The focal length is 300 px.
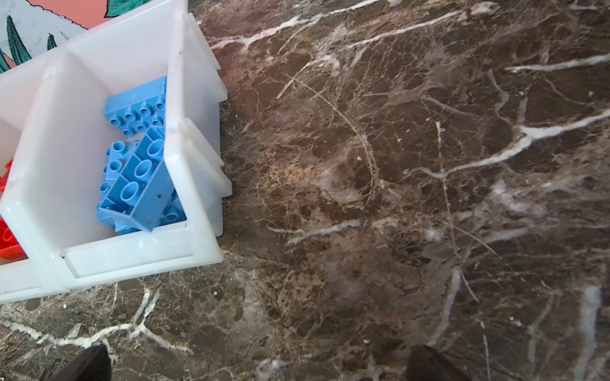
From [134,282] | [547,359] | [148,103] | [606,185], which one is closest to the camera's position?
[547,359]

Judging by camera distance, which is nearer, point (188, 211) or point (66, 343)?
point (188, 211)

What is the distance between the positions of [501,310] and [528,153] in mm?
85

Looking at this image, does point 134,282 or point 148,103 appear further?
point 148,103

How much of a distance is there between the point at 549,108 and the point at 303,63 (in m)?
0.163

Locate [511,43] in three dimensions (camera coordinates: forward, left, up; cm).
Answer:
(22.4, -13.3, 9.2)

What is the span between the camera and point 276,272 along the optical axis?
0.627ft

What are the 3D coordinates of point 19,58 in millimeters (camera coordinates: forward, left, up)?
(401, 450, 196)

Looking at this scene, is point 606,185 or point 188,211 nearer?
point 188,211

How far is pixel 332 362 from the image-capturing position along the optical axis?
16.6 centimetres

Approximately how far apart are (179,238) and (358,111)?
5.91 inches

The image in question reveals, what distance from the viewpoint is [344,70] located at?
0.245m

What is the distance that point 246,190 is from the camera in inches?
8.66

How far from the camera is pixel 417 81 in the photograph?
227 millimetres

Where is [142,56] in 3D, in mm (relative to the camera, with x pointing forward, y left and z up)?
(232, 137, 106)

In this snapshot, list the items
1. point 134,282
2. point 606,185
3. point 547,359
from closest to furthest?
point 547,359, point 606,185, point 134,282

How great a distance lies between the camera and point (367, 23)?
0.260 m

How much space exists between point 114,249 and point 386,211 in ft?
0.562

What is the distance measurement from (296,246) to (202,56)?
5.67 inches

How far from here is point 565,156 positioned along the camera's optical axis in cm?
18.8

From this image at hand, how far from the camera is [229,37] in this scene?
29.6cm

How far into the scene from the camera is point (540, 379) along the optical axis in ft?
0.495

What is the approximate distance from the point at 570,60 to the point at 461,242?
130 millimetres
